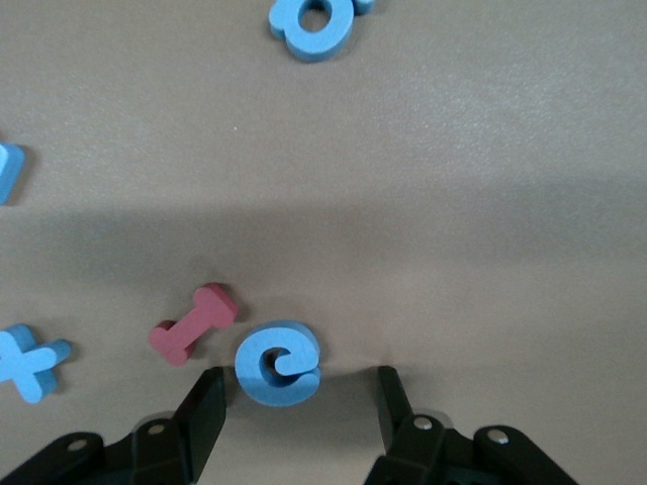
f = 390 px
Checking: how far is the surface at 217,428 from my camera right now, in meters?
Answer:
Roughly 0.147 m.
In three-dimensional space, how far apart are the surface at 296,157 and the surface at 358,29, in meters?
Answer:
Best guess: 0.048 m.
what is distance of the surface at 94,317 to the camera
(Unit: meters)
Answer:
Its depth is about 0.150 m.
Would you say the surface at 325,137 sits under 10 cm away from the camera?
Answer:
nope
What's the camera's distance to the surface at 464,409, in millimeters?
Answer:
Roughly 155 mm from the viewpoint.
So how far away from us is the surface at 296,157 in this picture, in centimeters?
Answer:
Somewhere near 14.0 cm.
